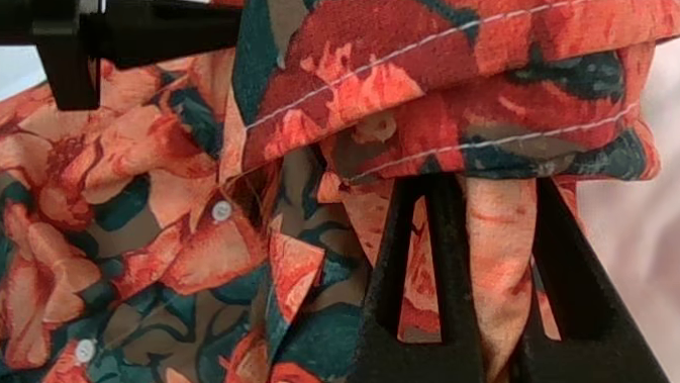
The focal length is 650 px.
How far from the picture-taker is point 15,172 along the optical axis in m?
0.454

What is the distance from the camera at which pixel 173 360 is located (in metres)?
0.362

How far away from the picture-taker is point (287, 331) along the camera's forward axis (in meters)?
0.272

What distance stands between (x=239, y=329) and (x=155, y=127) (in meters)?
0.156

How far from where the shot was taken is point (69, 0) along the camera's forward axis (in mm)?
255

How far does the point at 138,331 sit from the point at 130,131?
13.6 centimetres

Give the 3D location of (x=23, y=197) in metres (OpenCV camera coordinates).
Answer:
(-0.201, 0.003, 0.441)

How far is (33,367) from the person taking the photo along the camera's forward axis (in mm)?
414

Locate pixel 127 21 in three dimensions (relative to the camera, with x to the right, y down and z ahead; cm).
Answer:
(-8.5, -6.9, 27.0)

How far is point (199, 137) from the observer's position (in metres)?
0.420

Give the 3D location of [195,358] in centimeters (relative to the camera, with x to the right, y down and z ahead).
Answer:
(-7.5, 8.7, 35.8)

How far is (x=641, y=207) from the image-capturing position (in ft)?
0.899

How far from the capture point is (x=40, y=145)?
1.561 ft

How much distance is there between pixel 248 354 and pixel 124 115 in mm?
210

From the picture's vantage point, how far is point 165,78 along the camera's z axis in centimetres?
46.3

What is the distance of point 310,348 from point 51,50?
0.498 feet
